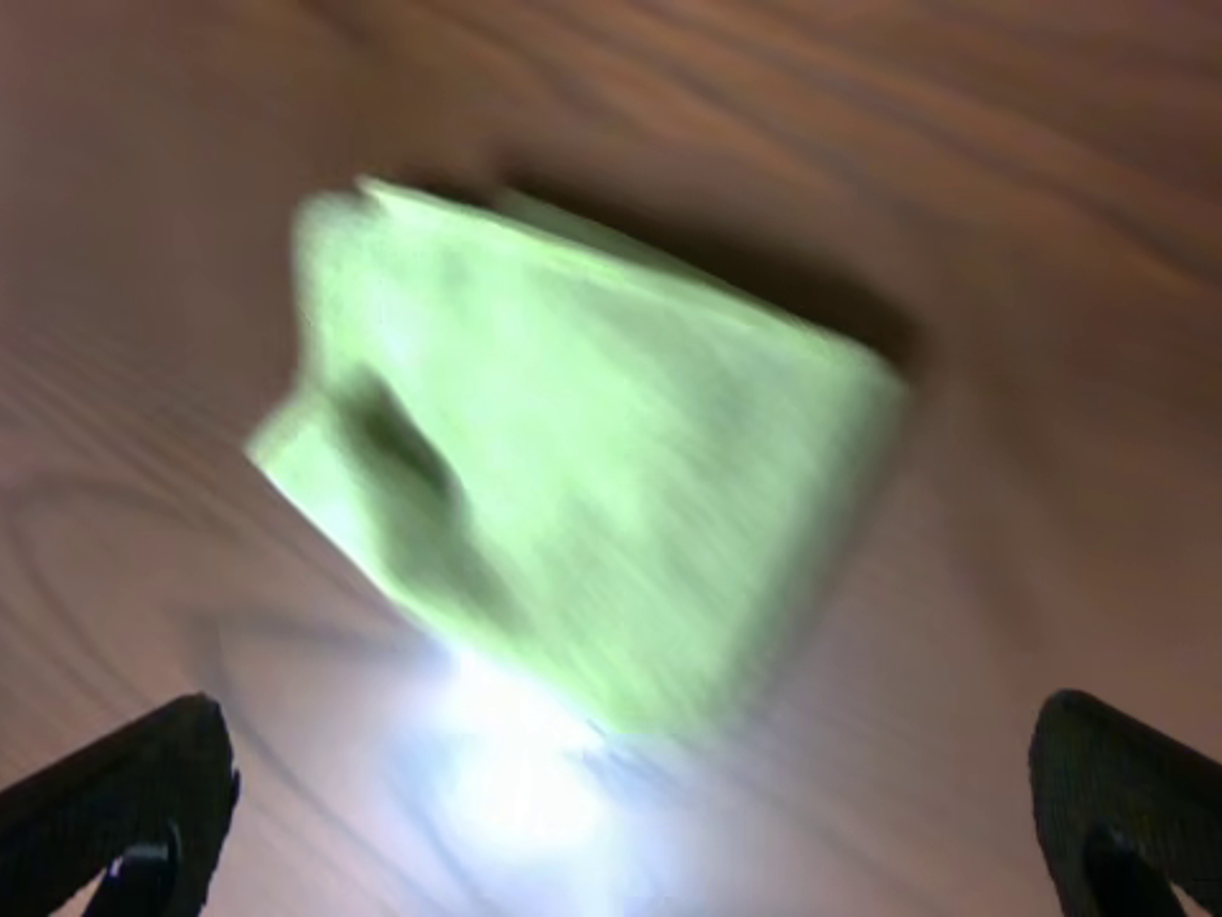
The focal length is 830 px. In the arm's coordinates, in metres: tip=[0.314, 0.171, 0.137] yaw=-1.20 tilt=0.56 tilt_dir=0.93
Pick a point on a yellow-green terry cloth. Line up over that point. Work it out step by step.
Yellow-green terry cloth: pixel (568, 436)
Where the gripper would land: (771, 606)
Gap right in the image: about -0.049 m
Gap up in the image: about 0.044 m
Image right, in the arm's axes = (cos(yaw), sin(yaw)) = (cos(-1.20), sin(-1.20)) = (0.362, -0.932)
Image up, in the arm's axes = (-sin(yaw), cos(yaw)) = (0.932, 0.362)
Move = gap right * image right + gap up * image up = -0.049 * (0.362, -0.932) + 0.044 * (0.932, 0.362) = (0.023, 0.062) m
Target = tip + move = (0.314, 0.171) + (0.023, 0.062) = (0.337, 0.233) m
Distance to move = sqrt(0.023^2 + 0.062^2) = 0.066 m
Already lined up (within 0.02 m)? 0.066 >= 0.02, so no
